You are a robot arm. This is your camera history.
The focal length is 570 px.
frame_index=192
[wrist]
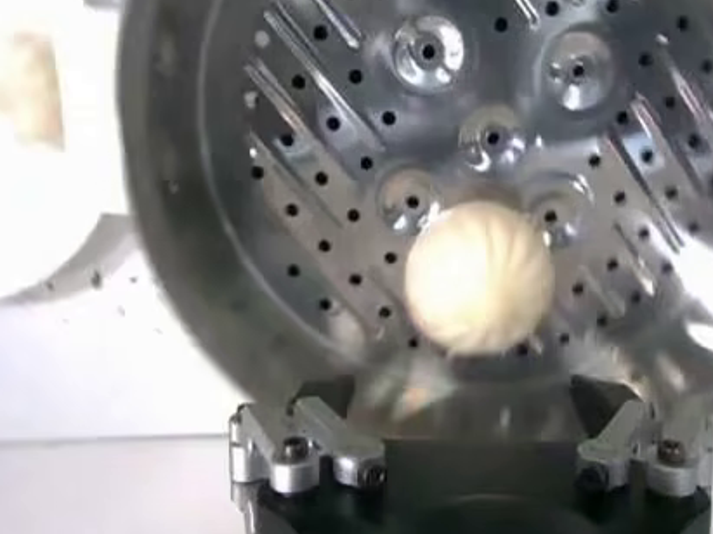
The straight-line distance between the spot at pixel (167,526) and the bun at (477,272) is 13 inches.
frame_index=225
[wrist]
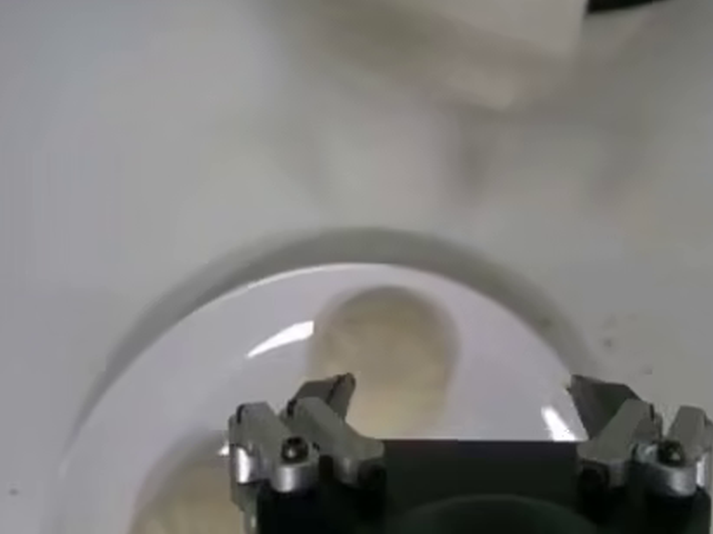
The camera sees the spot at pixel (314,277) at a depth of 13 inches.
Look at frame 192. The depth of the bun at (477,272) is 10 inches.
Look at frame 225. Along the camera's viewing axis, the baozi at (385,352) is 13 inches out.
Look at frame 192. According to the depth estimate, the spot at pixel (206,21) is 10 inches from the camera.
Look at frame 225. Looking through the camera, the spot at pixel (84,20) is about 14 inches away.
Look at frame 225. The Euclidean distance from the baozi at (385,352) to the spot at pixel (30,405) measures 7 inches.
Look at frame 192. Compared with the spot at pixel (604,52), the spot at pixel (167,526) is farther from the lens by 7 inches.
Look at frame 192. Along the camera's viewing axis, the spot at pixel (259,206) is 12 inches out.
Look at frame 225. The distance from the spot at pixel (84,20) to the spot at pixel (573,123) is 12 inches.
